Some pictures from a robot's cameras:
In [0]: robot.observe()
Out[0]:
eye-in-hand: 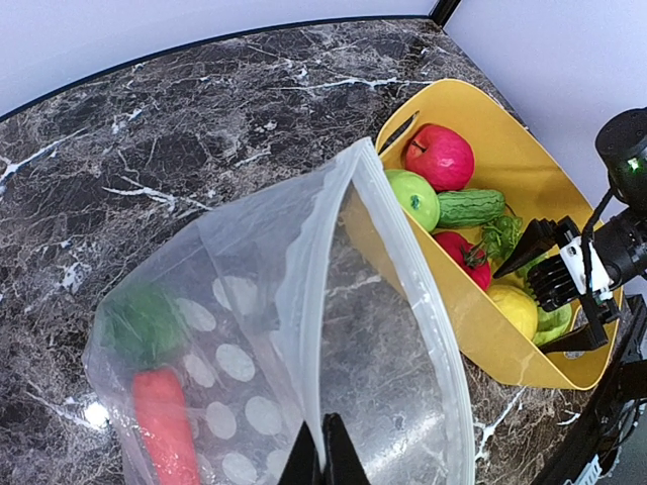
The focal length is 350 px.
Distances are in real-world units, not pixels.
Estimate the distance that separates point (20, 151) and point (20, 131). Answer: 3.1 cm
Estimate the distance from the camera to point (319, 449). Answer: 7.0 cm
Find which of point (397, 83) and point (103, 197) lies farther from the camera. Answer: point (397, 83)
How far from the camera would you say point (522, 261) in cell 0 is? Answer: 29.1 cm
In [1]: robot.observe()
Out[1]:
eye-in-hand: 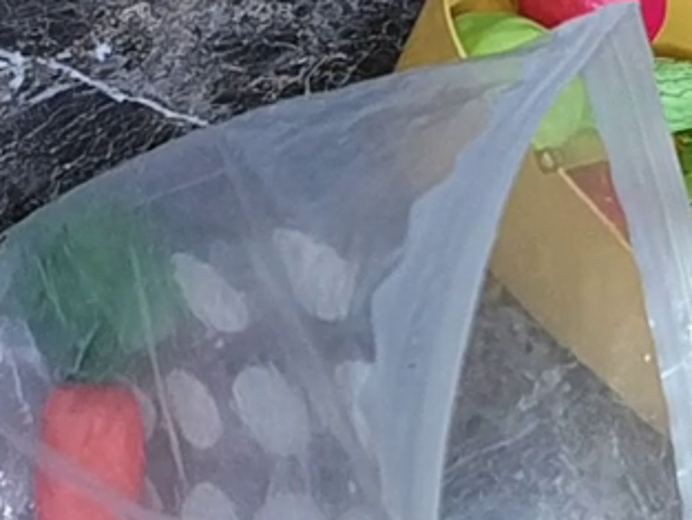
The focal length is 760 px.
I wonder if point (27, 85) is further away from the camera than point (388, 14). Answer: no
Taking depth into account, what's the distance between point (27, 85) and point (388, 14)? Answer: 18.3 cm
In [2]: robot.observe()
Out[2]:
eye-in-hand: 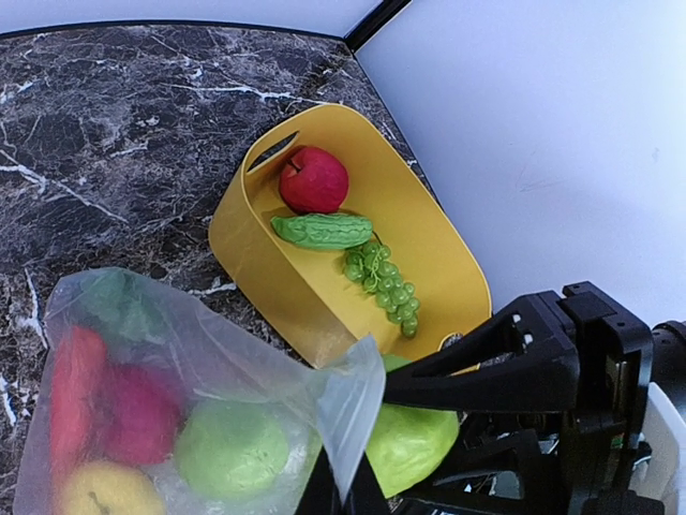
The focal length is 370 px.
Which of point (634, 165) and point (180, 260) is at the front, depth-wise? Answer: point (180, 260)
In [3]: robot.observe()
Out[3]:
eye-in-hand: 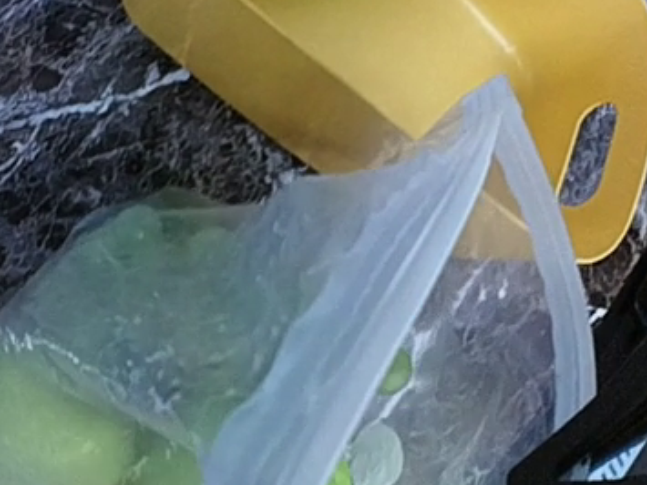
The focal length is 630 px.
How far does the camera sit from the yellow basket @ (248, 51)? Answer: 25.8 cm
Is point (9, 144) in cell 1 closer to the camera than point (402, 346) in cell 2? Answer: yes
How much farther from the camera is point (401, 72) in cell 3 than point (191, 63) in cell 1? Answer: 5.3 cm
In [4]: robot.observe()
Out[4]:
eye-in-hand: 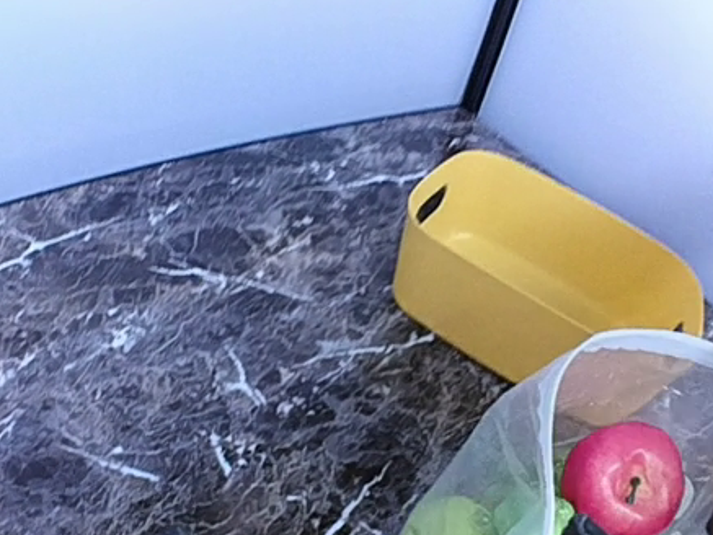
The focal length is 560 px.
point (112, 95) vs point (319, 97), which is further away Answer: point (319, 97)
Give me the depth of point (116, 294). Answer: 50.7 cm
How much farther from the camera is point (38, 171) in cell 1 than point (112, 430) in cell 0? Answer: 8.1 cm
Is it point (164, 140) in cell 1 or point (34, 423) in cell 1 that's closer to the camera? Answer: point (34, 423) in cell 1
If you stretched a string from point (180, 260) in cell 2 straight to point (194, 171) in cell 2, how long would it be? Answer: 10.3 cm
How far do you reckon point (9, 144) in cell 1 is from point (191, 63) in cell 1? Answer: 9.2 cm
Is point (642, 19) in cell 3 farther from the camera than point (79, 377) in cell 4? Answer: no
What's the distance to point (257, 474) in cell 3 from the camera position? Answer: 8.6 cm
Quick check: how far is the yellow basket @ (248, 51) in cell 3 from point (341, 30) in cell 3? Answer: 13.7 cm
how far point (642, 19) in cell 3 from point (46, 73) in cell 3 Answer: 36.4 cm
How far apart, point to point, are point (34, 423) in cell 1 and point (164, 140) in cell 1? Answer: 13.4 cm
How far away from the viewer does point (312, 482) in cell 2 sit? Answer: 7.0 cm
